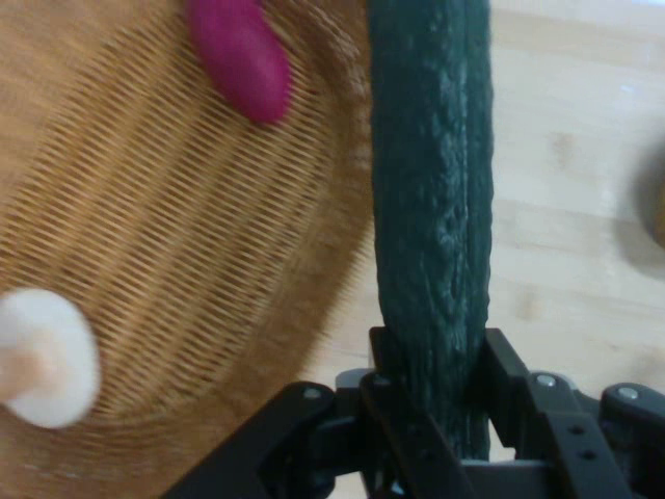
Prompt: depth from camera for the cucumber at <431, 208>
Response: The depth is 14.6 cm.

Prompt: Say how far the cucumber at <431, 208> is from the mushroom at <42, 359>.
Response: ~29.7 cm

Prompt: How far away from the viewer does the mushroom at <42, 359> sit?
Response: Looks like 36.3 cm.

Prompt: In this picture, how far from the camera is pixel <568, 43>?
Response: About 39.7 cm from the camera.

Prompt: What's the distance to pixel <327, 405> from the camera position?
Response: Maybe 12.9 cm.

